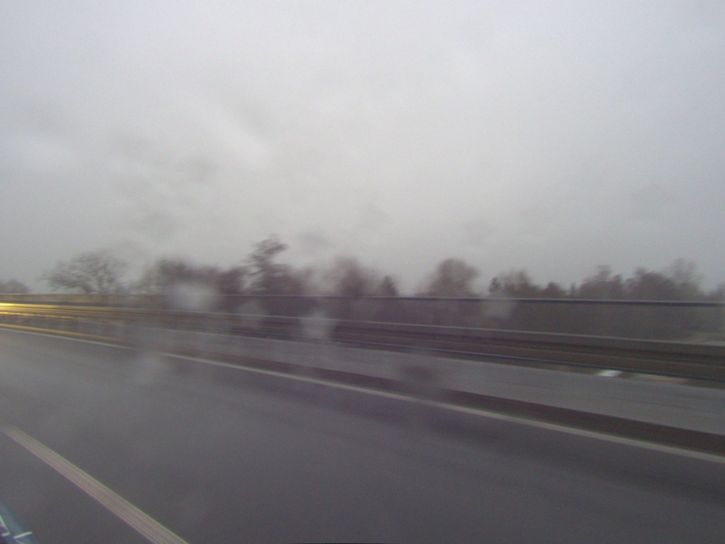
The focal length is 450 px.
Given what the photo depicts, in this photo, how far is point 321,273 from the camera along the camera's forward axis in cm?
3543

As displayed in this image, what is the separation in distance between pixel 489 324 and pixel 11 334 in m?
13.7

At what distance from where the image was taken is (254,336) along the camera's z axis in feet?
34.9

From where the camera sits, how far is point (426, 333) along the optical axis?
248 inches

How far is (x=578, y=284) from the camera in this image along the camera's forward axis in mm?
6265

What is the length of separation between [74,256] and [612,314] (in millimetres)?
62502

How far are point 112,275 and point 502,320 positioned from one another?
6015 cm

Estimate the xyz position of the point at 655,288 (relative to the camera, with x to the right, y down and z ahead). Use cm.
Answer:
(360, 20, 572)

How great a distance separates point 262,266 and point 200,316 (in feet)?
89.2

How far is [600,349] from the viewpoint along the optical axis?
492 centimetres

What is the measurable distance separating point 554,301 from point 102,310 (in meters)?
11.8

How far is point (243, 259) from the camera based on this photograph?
36238mm

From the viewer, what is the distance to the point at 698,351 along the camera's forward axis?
14.5 feet

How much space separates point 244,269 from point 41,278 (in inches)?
1435

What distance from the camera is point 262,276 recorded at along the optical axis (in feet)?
117

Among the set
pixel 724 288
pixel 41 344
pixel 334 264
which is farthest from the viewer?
pixel 334 264

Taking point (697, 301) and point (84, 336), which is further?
point (84, 336)

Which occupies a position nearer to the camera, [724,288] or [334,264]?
[724,288]

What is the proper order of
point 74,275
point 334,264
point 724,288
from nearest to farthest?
point 724,288 → point 334,264 → point 74,275

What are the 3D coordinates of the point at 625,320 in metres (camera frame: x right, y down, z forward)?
(3.37, 0.60, 5.94)

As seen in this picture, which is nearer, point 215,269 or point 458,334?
point 458,334

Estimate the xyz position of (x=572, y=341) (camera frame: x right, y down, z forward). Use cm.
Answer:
(234, 75, 515)

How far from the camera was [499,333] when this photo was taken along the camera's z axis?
5635mm
